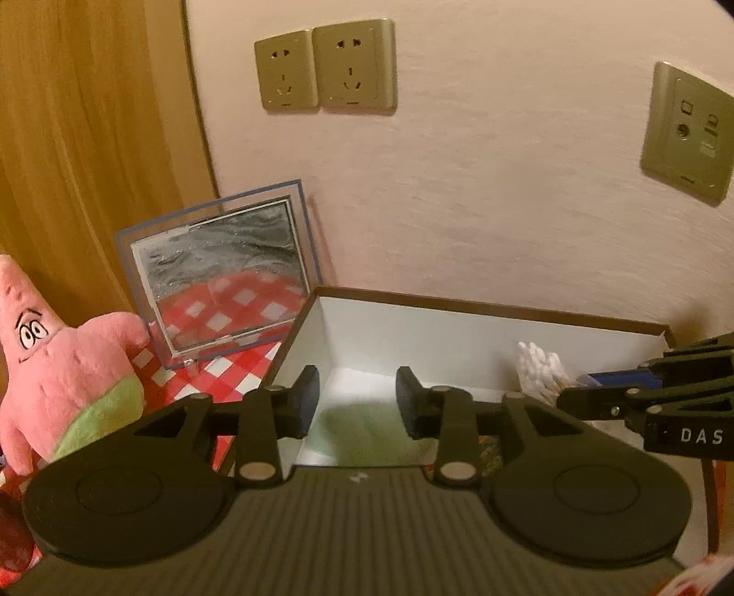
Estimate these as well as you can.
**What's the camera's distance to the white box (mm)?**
334 millimeters

